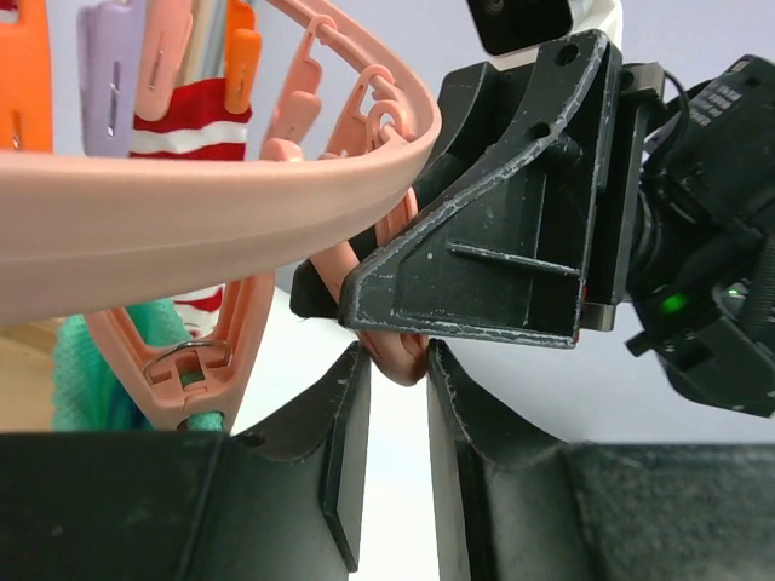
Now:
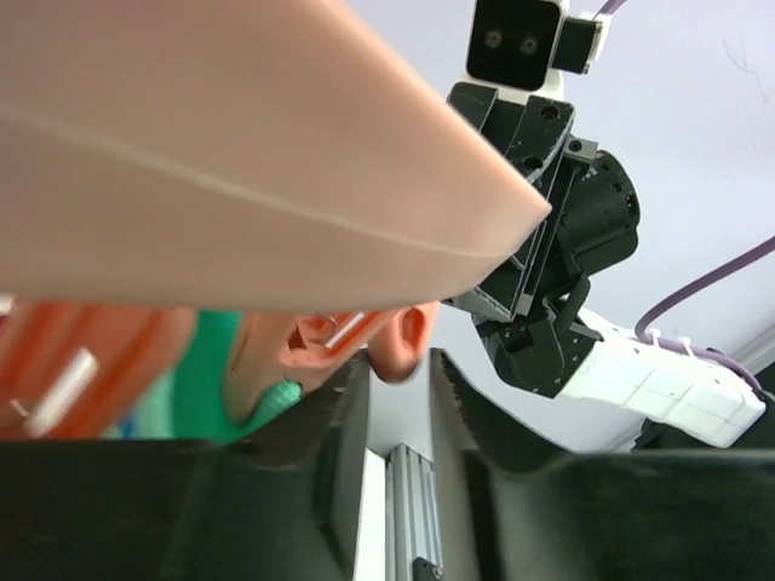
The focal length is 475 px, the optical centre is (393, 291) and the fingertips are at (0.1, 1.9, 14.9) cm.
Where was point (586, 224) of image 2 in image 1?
[743, 174]
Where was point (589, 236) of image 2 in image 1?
[757, 187]
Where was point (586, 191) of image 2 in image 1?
[731, 130]
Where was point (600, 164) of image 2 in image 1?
[742, 80]
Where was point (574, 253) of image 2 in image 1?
[741, 217]
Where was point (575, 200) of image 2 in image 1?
[713, 148]
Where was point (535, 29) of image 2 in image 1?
out of view
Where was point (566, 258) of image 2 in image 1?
[729, 227]
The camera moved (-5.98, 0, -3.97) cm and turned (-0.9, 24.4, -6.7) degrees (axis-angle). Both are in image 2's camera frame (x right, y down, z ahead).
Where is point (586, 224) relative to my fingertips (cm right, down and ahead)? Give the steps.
Same point in image 1: (743, 174)
Lens distortion: small
Corrected for the turn = (743, 174) rotated by (0.9, -24.4, 6.7) degrees = (504, 212)
Shift in x = 504 - 586 = -82 px
Pixels from centre = 504 - 393 = 111 px
Depth = (focal length · move right - pixels from centre · move ahead) / shift = (475 · (-5.98) - 111 · (-3.97)) / (-82) = (-2840.5 - (-440.67)) / (-82) = -2399.83 / (-82) = 29.3 cm
Right of the camera = (x - centre x) · depth / focal length = (586 - 393) · 29.3 / 475 = 11.9 cm
Down from the camera = (y - centre y) · depth / focal length = (224 - 291) · 29.3 / 475 = -4.1 cm
Offset = (right, down, depth) - fingertips = (11.9, -4.1, 29.3) - (0.1, 1.9, 14.9) = (11.8, -6.0, 14.4) cm
If I closed now, would that point be between the fingertips? no
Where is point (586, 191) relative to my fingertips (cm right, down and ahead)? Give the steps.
Same point in image 1: (731, 130)
Lens distortion: small
Corrected for the turn = (731, 130) rotated by (0.9, -24.4, 6.7) degrees = (500, 174)
Shift in x = 500 - 586 = -86 px
Pixels from centre = 500 - 393 = 107 px
Depth = (focal length · move right - pixels from centre · move ahead) / shift = (475 · (-5.98) - 107 · (-3.97)) / (-86) = (-2840.5 - (-424.79)) / (-86) = -2415.71 / (-86) = 28.1 cm
Right of the camera = (x - centre x) · depth / focal length = (586 - 393) · 28.1 / 475 = 11.4 cm
Down from the camera = (y - centre y) · depth / focal length = (191 - 291) · 28.1 / 475 = -5.9 cm
Offset = (right, down, depth) - fingertips = (11.4, -5.9, 28.1) - (0.1, 1.9, 14.9) = (11.3, -7.8, 13.2) cm
If I closed now, would that point be between the fingertips? no
